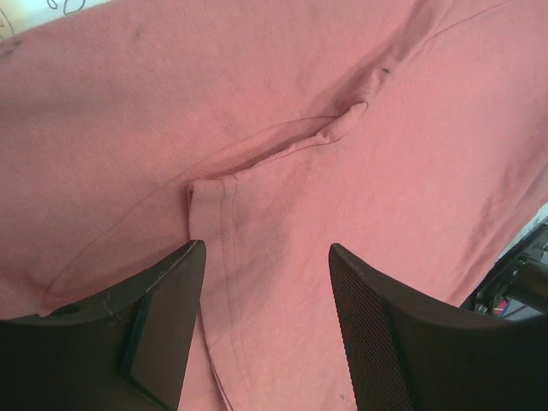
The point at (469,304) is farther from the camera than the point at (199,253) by 0.287 m.
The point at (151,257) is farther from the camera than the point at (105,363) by 0.093 m.
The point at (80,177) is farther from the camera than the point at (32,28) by 0.022 m.
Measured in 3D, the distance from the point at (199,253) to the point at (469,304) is 0.422 m.
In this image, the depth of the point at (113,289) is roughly 0.090 m.
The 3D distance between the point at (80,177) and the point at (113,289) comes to 0.056 m.
